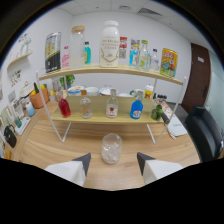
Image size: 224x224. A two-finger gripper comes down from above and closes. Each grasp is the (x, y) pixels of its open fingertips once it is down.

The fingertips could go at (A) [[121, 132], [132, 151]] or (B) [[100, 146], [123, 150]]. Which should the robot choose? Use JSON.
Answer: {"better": "B", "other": "misses"}

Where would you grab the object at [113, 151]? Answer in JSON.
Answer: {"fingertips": [[99, 144], [124, 147]]}

